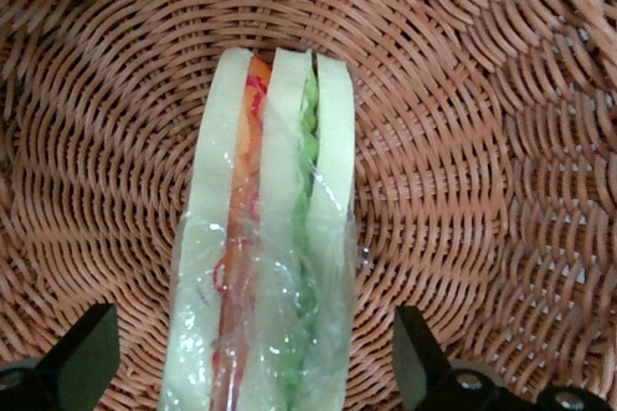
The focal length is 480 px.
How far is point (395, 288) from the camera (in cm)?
20.8
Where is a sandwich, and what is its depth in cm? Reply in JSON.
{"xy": [263, 268], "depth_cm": 13.0}
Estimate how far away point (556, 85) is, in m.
0.16
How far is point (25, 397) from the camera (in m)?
0.10
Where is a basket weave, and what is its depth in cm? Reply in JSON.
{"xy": [493, 157], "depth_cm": 19.2}
